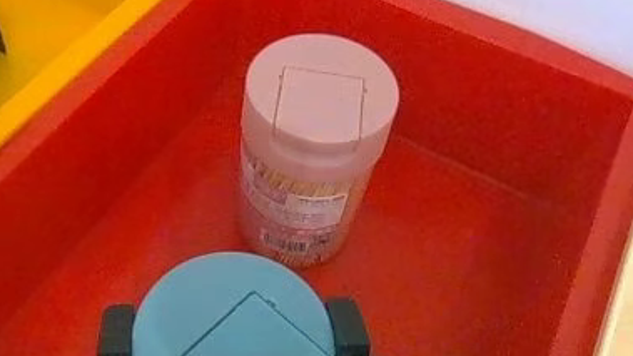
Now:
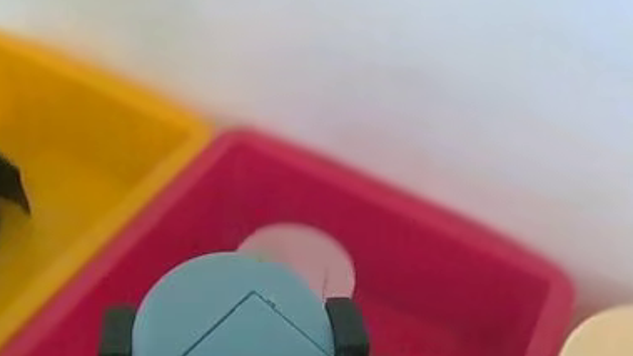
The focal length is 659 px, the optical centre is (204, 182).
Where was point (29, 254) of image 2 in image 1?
[5, 95]
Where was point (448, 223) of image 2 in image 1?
[506, 34]
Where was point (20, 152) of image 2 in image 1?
out of view
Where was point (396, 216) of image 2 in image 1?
[442, 28]
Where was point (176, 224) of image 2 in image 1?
[175, 44]
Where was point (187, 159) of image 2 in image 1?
out of view
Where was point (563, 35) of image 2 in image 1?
out of view
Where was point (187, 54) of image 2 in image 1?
out of view
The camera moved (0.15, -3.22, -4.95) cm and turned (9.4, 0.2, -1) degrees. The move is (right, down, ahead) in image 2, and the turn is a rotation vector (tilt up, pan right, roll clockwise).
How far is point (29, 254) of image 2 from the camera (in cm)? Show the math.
In image 1: (5, 95)
Lens distortion: small
Without the rotation = (5, 95) rotated by (-9.4, -0.2, 1) degrees = (5, 200)
Parallax in y = 200 − 254 = -54 px
Pixels from centre = 200 − 182 = 18 px
Depth = (focal length × move down − pixels from centre × move ahead) ÷ parallax = (659 × (-3.22) − 18 × (-4.95)) ÷ (-54) = (-2121.98 − (-89.1)) ÷ (-54) = -2032.88 ÷ (-54) = 37.6 cm
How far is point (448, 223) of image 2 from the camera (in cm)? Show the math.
In image 1: (506, 34)
Lens distortion: small
Without the rotation = (506, 34) rotated by (-9.4, -0.2, 1) degrees = (498, 150)
Parallax in y = 150 − 223 = -73 px
Pixels from centre = 150 − 182 = -32 px
Depth = (focal length × move down − pixels from centre × move ahead) ÷ parallax = (659 × (-3.22) − (-32) × (-4.95)) ÷ (-73) = (-2121.98 − 158.4) ÷ (-73) = -2280.38 ÷ (-73) = 31.2 cm
